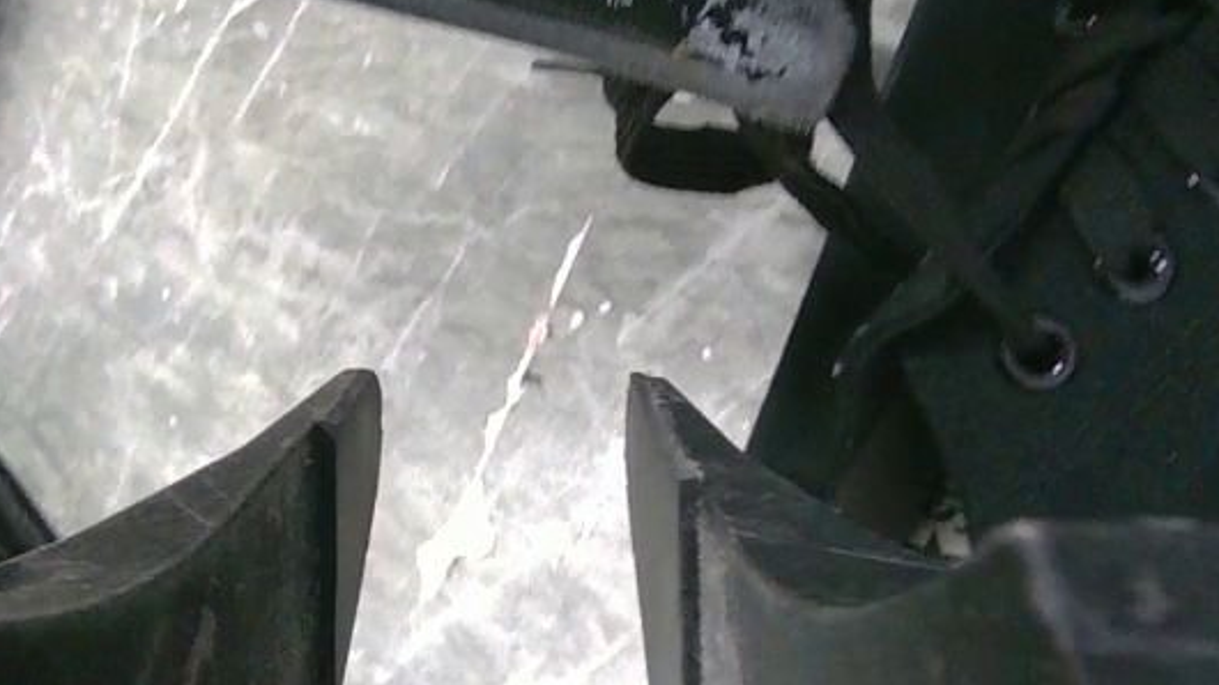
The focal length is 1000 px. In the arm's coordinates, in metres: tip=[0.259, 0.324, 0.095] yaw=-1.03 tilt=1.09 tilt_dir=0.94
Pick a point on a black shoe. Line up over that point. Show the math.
Black shoe: at (1176, 139)
Going straight down, the gripper lands at: (747, 391)
Offset right in the picture ≈ 0.085 m
Offset up in the picture ≈ 0.033 m
Picture right, in the arm's axes = (cos(yaw), sin(yaw)) = (cos(-1.03), sin(-1.03)) = (0.515, -0.857)
Picture up, in the arm's axes = (-sin(yaw), cos(yaw)) = (0.857, 0.515)
Move = offset right × picture right + offset up × picture up = 0.085 × (0.515, -0.857) + 0.033 × (0.857, 0.515) = (0.072, -0.056) m
Goal = tip + move = (0.259, 0.324) + (0.072, -0.056) = (0.331, 0.268) m
Length of the move = √(0.072² + (-0.056)²) = 0.091 m
Already lined up (within 0.02 m)? 0.091 ≥ 0.02, so no
